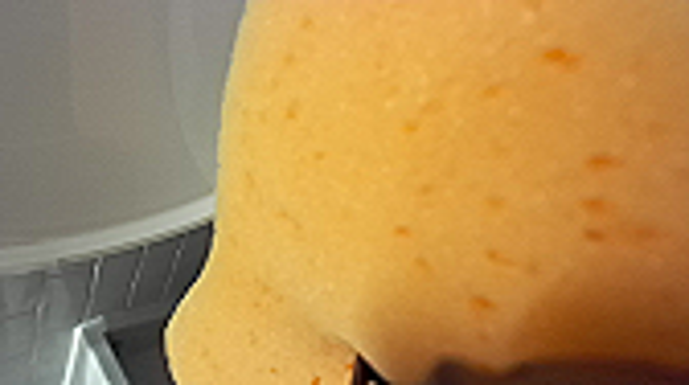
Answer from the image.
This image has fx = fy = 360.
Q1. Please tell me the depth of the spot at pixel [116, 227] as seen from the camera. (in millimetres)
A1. Around 257 mm.

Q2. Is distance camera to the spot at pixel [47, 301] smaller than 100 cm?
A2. yep

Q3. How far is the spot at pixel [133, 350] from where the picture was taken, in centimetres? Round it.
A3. I'd say 80 cm.

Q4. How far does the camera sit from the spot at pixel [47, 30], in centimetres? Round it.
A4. It's roughly 23 cm from the lens.

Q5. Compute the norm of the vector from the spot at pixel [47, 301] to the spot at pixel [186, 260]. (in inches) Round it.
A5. ~10 in

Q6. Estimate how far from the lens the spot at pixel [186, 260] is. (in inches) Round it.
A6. Maybe 31 in.

